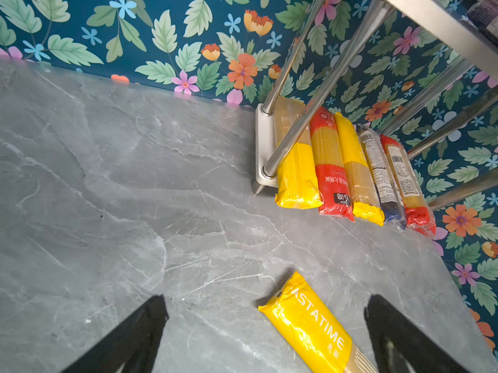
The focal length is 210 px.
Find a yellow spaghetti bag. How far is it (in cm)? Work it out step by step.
Location: (295, 311)
Edges: (298, 354), (337, 321)
Span in the image = √((337 − 298)² + (354 − 321)²) = 51 px
Actual span ≈ 8.2 cm
Depth = focal length × actual span / span in the image = 210 × 8.2 / 51 = 33.8 cm
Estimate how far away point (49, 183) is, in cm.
29.9
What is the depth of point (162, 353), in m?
0.266
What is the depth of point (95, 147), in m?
0.349
